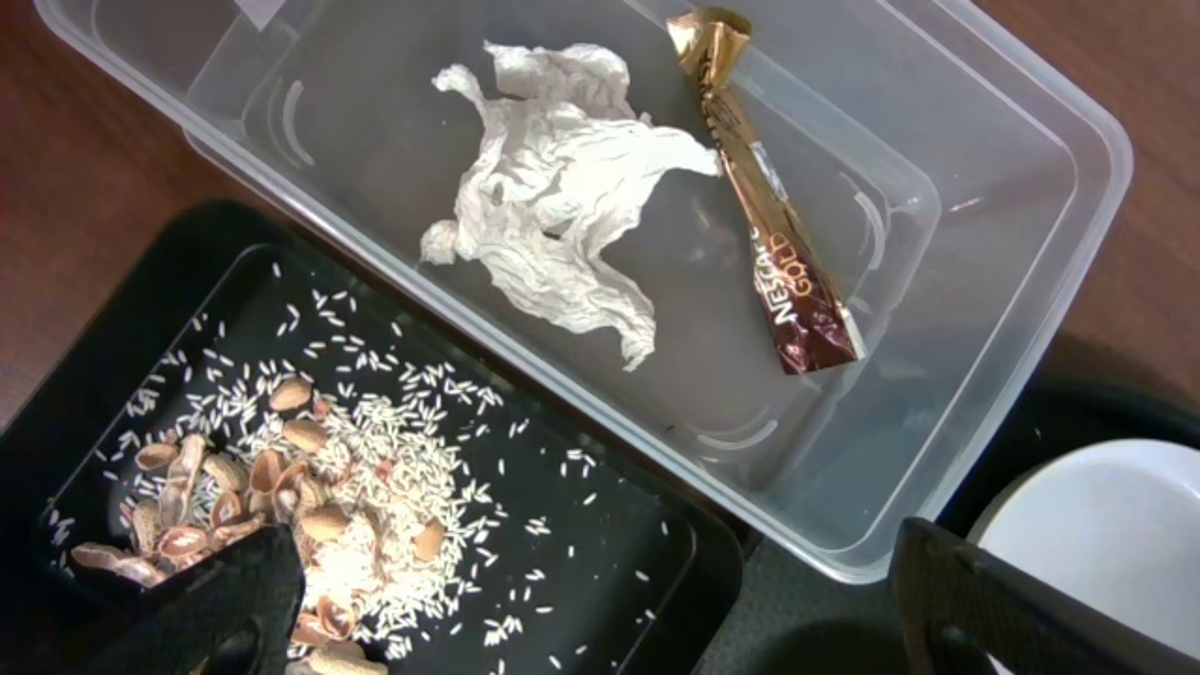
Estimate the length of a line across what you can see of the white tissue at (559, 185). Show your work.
Physical span ≈ 11.3 cm
Opposite edges: (503, 291), (624, 64)
Span in pixels = sqrt((624 - 503)^2 + (291 - 64)^2) = 257 px
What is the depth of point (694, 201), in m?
0.29
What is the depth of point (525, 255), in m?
0.26
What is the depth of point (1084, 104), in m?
0.20
